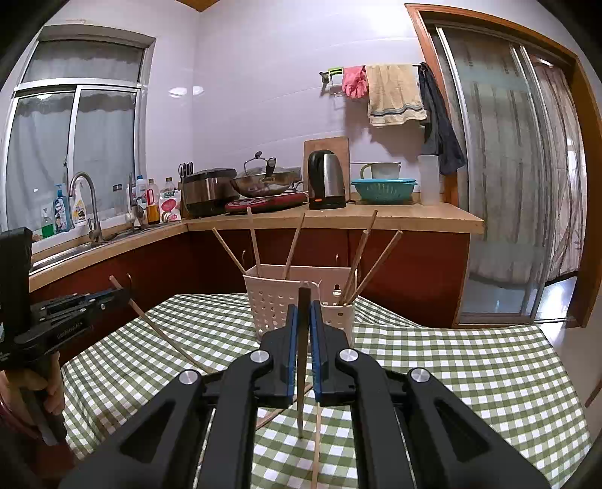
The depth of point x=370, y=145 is 42 in.
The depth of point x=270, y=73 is 45 in.
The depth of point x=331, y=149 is 44 in.
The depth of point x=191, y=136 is 59 in.
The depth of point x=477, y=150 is 40 in.
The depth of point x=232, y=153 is 55 in.
